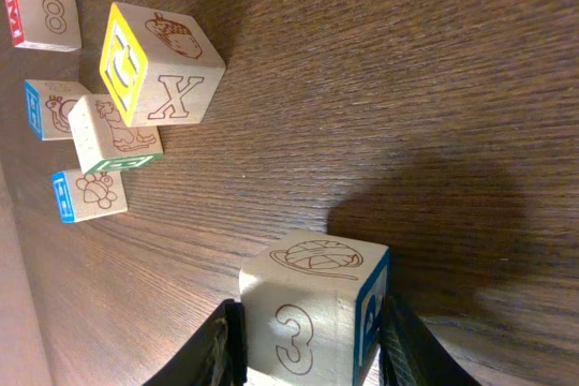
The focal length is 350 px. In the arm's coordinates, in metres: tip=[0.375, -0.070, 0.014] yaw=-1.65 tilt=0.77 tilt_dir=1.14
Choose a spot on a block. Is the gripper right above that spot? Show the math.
Block: at (315, 279)
Going straight down, the gripper lands at: (299, 316)
Offset right in the picture ≈ 0.009 m
Offset up in the picture ≈ 0.016 m
Picture right, in the arm's axes = (cos(yaw), sin(yaw)) = (cos(-1.65), sin(-1.65)) = (-0.079, -0.997)
Picture up, in the arm's axes = (-sin(yaw), cos(yaw)) = (0.997, -0.079)
Move = offset right * picture right + offset up * picture up = 0.009 * (-0.079, -0.997) + 0.016 * (0.997, -0.079) = (0.015, -0.010) m
Target = tip + move = (0.375, -0.070) + (0.015, -0.010) = (0.390, -0.080) m
Length of the move = sqrt(0.015^2 + (-0.010)^2) = 0.018 m
Lined up (within 0.02 m)? 0.018 < 0.02, so yes
